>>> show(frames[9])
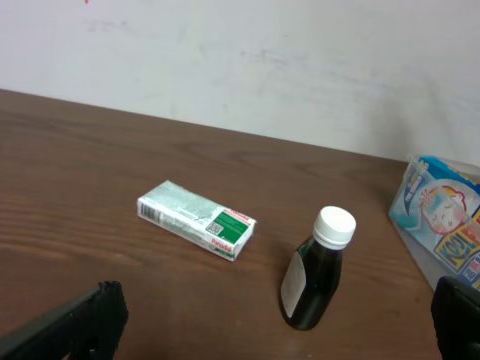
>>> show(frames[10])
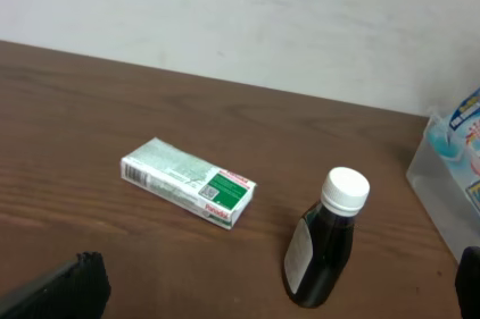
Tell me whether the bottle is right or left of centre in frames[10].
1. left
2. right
2.
